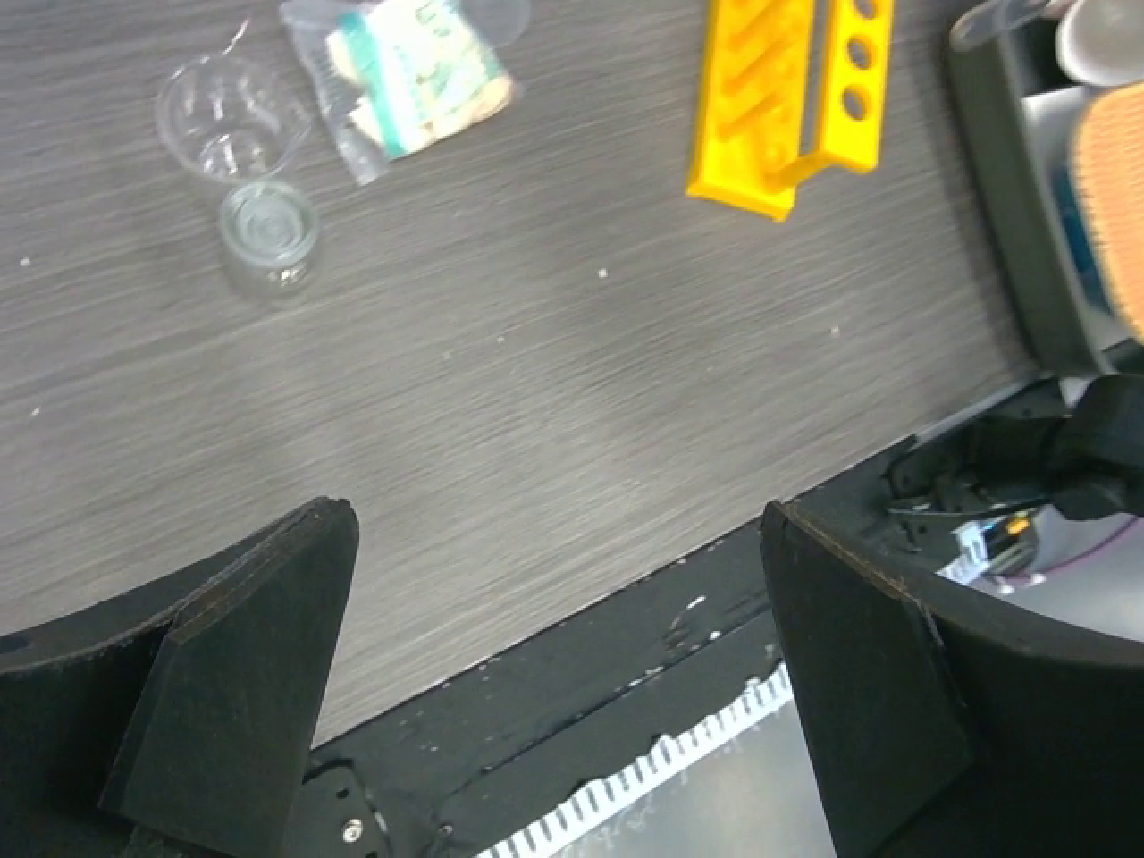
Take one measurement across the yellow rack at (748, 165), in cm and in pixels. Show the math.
Real size ~ 11.8 cm
Edge pixels: (700, 93), (881, 116)
Size in the image = sqrt((881 - 700)**2 + (116 - 93)**2) = 182 px
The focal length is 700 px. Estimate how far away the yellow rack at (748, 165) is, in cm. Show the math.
Depth = focal length * real size / size in the image = 700 * 11.8 / 182 = 45.4 cm
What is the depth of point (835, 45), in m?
0.402
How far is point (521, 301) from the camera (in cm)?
42.7
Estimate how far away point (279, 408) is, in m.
0.378
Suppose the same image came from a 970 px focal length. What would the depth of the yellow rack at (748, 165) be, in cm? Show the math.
Depth = focal length * real size / size in the image = 970 * 11.8 / 182 = 62.9 cm
